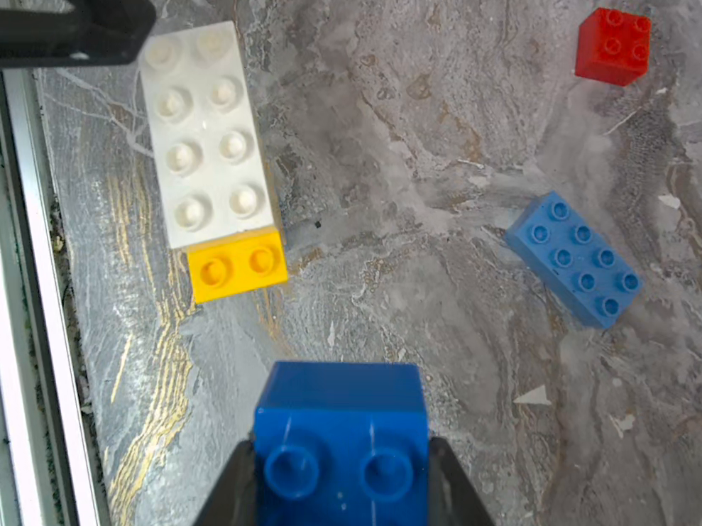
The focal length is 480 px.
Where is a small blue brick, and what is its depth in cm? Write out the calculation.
Location: (568, 254)
Opposite edges: (548, 287), (599, 236)
Size in pixels = √((599 − 548)² + (287 − 236)²) = 72 px
Real size ≈ 3.6 cm
Depth = focal length × real size ÷ size in pixels = 480 × 3.6 ÷ 72 = 24.0 cm
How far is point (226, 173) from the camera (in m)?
0.146
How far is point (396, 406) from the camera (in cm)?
9.0
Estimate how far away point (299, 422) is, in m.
0.088
